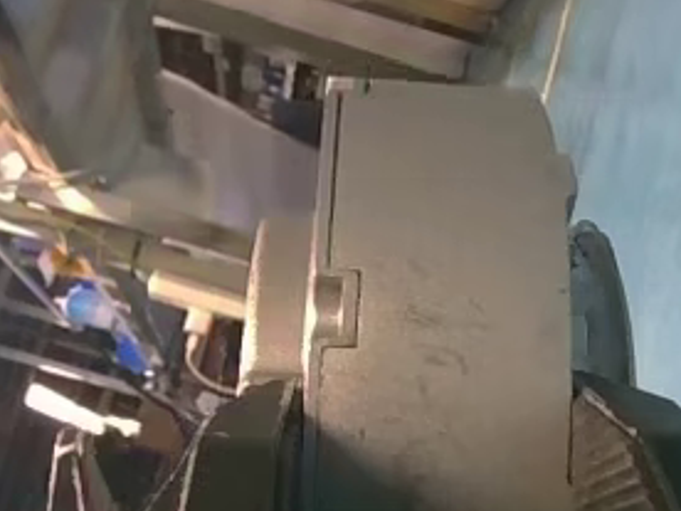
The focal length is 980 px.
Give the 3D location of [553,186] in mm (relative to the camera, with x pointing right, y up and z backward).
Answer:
(22, 7, -103)

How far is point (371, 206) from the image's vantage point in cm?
10.2

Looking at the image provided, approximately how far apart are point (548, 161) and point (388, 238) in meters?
0.020

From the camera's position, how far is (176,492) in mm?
79

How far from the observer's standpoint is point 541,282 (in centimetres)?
9.7

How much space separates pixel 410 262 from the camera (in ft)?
0.321

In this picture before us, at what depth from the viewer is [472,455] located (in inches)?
3.59

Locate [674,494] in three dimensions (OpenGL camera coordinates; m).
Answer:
(0.025, -0.018, -0.072)

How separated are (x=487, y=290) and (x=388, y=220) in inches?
0.49

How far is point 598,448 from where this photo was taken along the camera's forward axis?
0.084m

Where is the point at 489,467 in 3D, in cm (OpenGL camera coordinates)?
(1.4, -2.0, -9.1)

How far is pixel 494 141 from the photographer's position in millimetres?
106

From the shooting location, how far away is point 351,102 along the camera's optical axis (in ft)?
0.355

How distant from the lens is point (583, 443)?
8.8cm
